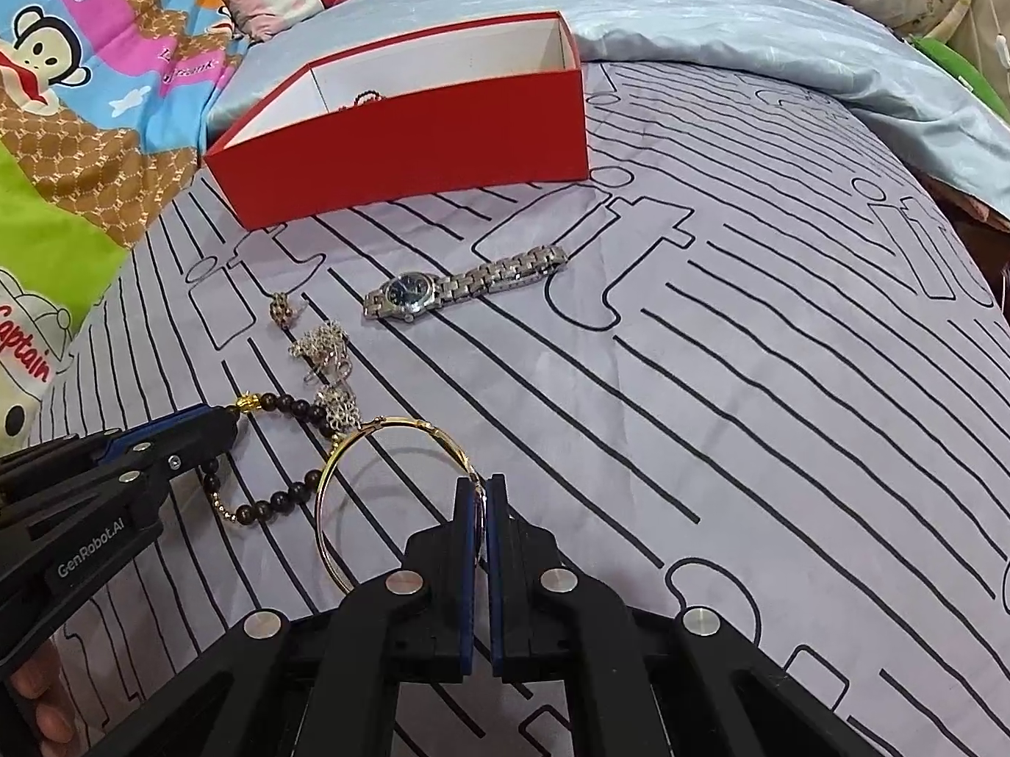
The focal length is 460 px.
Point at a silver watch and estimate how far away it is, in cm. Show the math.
Pixel: (415, 292)
Endpoints: (364, 311), (561, 247)
Span in the image = sqrt((561 - 364)^2 + (311 - 247)^2) = 207 px
Physical span: about 9.2 cm
Depth = focal length * physical span / span in the image = 460 * 9.2 / 207 = 20.4 cm
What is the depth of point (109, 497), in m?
0.083
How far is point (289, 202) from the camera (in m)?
0.251
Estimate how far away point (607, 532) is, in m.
0.132
